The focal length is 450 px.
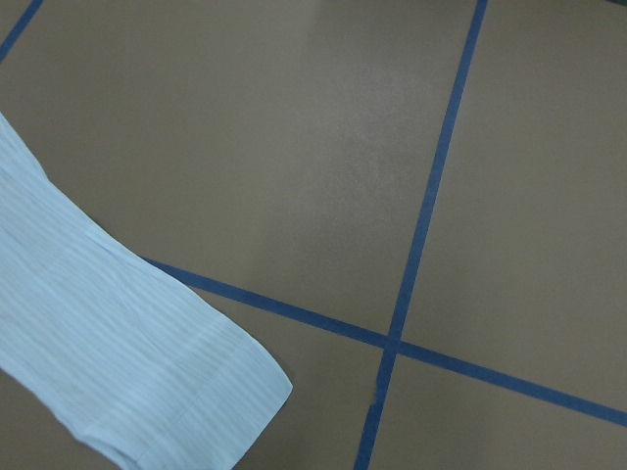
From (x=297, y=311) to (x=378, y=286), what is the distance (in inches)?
2.63

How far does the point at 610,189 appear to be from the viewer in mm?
395

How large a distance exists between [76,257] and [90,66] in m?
0.18

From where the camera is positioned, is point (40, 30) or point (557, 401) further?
point (40, 30)

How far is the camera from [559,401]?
338mm

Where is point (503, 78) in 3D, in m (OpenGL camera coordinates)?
(0.176, 0.145, -0.424)

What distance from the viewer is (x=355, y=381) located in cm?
33.4

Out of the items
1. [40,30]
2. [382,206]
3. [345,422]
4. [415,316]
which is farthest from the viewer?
[40,30]

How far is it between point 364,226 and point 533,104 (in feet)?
0.66

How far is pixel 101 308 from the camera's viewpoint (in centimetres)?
33.8

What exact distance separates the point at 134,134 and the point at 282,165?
128 millimetres

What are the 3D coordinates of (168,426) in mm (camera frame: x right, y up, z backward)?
(-102, -134, -314)

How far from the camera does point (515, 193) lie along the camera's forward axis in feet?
1.27

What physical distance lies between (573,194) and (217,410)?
0.34 m

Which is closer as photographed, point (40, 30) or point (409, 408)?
point (409, 408)

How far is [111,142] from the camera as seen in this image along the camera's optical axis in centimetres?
38.1

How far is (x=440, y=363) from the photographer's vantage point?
34.1 centimetres

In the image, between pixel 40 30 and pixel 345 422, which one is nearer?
pixel 345 422

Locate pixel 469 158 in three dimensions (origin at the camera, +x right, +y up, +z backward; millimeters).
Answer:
(135, 66, -396)

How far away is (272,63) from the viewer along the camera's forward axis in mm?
415

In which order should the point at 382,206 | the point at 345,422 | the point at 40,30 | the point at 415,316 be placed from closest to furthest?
the point at 345,422 → the point at 415,316 → the point at 382,206 → the point at 40,30

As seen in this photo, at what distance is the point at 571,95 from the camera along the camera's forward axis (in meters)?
0.42

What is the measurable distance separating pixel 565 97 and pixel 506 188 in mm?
117
